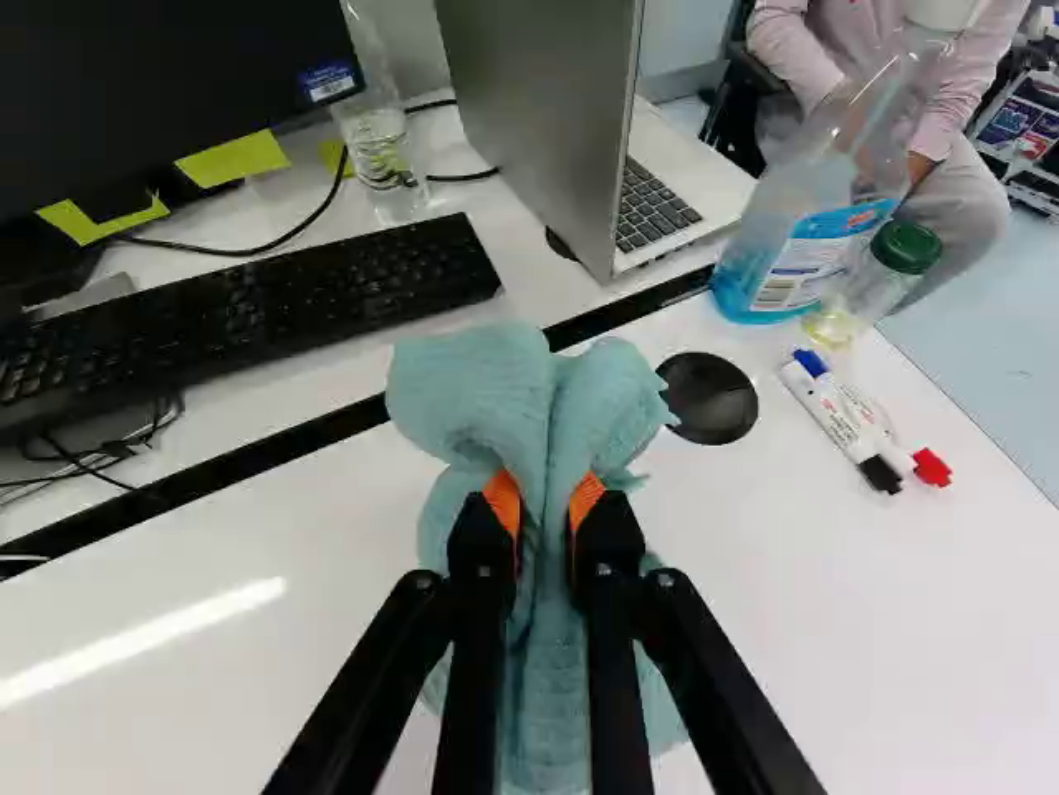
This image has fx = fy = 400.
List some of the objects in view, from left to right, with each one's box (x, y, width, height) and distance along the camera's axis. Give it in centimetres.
black keyboard: [0, 215, 501, 226]; 31.9 cm
yellow sticky note: [175, 129, 115, 60]; 32.8 cm
yellow sticky note: [318, 139, 36, 40]; 49.9 cm
clear plastic bottle: [331, 0, 98, 225]; 35.1 cm
silver laptop: [437, 0, 296, 282]; 30.6 cm
black keyboard: [616, 157, 87, 96]; 41.0 cm
black office chair: [698, 0, 91, 177]; 112.3 cm
clear plastic bottle: [712, 0, 269, 323]; 25.4 cm
clear plastic bottle: [803, 220, 140, 129]; 26.7 cm

